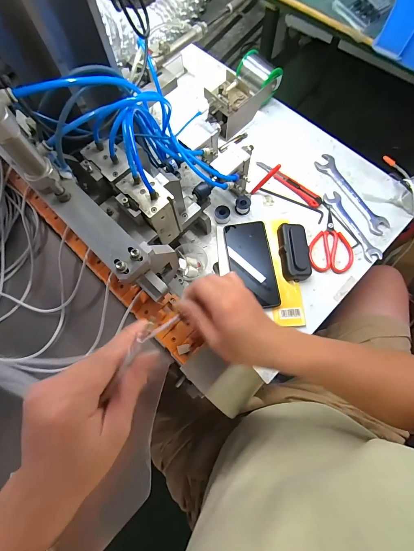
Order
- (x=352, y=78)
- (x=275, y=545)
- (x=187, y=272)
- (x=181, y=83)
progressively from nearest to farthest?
(x=275, y=545)
(x=187, y=272)
(x=181, y=83)
(x=352, y=78)

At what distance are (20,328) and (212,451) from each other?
0.35 m

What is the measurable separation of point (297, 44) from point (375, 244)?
5.388ft

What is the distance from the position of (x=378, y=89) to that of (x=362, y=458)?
1.48m

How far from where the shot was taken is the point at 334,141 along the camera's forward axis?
580 mm

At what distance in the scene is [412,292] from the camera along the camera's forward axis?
37.99 inches

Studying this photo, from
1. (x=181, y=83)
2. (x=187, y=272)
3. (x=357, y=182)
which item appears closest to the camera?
(x=187, y=272)

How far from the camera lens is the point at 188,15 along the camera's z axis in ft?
2.30

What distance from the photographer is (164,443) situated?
50.7cm

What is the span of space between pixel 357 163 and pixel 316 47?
1.31 metres

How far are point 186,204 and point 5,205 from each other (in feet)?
0.90

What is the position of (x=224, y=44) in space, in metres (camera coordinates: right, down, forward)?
(0.105, -1.369, 1.609)

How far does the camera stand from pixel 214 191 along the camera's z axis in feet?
1.83

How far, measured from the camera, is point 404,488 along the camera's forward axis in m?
0.20

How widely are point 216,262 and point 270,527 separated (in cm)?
37.3

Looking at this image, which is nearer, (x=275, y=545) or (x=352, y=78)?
(x=275, y=545)

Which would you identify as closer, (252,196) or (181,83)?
(252,196)

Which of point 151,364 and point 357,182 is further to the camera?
point 357,182

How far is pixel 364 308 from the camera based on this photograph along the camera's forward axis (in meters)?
0.58

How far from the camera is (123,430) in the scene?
0.20 metres

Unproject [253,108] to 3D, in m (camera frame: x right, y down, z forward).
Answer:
(0.101, -0.361, 0.589)

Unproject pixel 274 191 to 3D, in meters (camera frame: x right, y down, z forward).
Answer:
(0.140, -0.175, 0.563)

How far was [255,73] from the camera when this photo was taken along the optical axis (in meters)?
0.55
